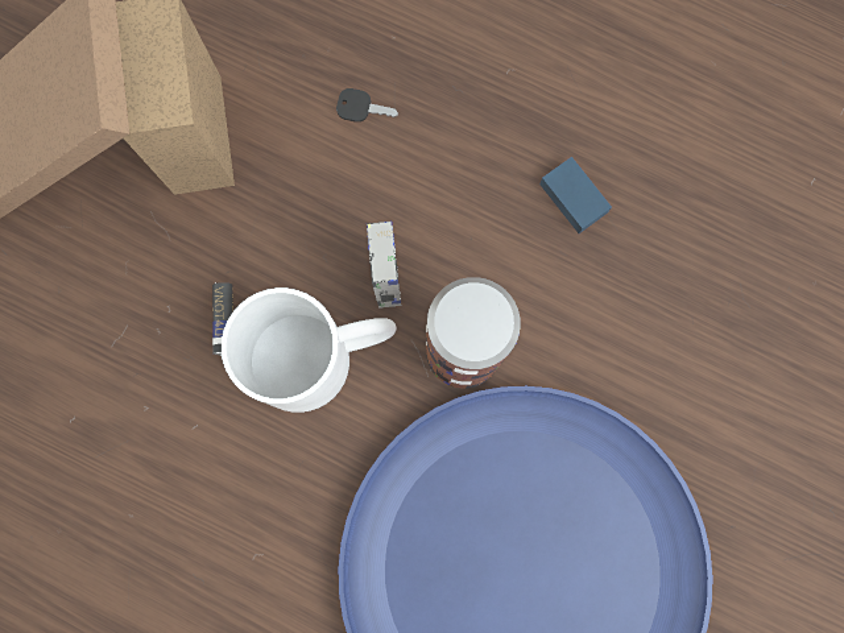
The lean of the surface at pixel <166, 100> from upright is 90 degrees.
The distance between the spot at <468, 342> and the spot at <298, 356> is 6.8 inches.
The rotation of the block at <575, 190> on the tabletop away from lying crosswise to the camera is 54 degrees.
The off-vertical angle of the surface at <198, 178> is 0 degrees.
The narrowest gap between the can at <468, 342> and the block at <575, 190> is 3.7 inches.
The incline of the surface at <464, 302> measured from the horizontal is 0 degrees.
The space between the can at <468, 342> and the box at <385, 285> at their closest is 1.1 inches.
